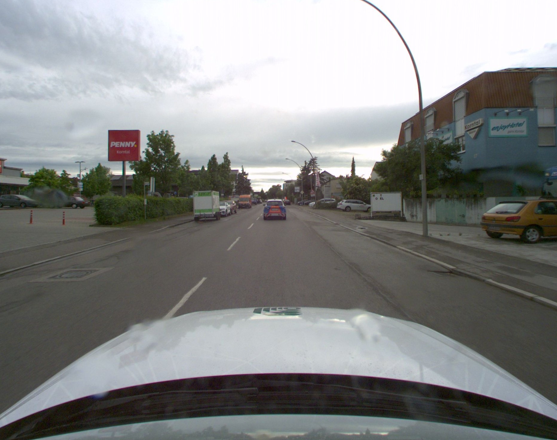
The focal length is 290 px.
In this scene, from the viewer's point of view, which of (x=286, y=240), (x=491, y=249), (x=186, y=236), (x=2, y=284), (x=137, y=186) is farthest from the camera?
(x=137, y=186)

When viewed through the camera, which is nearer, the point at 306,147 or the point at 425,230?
the point at 425,230

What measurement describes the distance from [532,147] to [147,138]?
3023 centimetres

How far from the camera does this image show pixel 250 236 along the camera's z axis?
1203 cm

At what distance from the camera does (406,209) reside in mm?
22017

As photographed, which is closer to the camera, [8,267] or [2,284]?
[2,284]

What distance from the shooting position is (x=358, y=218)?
2183 centimetres

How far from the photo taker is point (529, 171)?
73.2 ft

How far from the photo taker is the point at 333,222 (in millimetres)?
20028

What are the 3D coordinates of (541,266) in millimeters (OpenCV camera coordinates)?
(5624, 967, 6415)

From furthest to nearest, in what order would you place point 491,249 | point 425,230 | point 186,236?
point 425,230 > point 186,236 > point 491,249

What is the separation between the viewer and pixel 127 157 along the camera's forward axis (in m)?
18.4

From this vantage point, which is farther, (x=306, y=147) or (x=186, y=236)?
(x=306, y=147)

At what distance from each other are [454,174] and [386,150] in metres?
6.96

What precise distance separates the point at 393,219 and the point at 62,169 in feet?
129

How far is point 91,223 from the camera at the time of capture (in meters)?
16.5

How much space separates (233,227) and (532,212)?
12.6 m

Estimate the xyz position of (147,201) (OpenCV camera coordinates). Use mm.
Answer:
(-9719, -1353, 21105)

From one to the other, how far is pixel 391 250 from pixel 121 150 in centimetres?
1750

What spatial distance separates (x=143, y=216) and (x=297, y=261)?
1716 cm

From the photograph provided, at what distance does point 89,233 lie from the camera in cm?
1353

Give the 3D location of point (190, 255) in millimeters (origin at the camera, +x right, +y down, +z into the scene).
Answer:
(-2511, 967, 8259)

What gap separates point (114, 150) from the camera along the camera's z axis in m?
18.3
